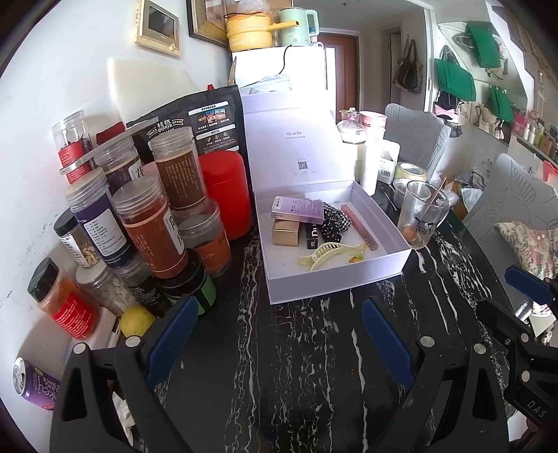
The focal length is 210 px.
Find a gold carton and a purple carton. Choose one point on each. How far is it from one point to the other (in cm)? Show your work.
Gold carton: at (286, 232), depth ≈ 35.8 cm
Purple carton: at (300, 209), depth ≈ 37.0 cm
Difference across the image ≈ 4.8 cm
Depth difference = 37.0 − 35.8 = 1.2 cm
Total distance = √(difference across the image² + depth difference²) = √(4.8² + 1.2²) = 4.9 cm
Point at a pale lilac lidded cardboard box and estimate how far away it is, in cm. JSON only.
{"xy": [335, 275], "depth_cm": 28.1}
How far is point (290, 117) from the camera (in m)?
0.466
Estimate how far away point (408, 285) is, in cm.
29.6
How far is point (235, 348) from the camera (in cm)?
25.0
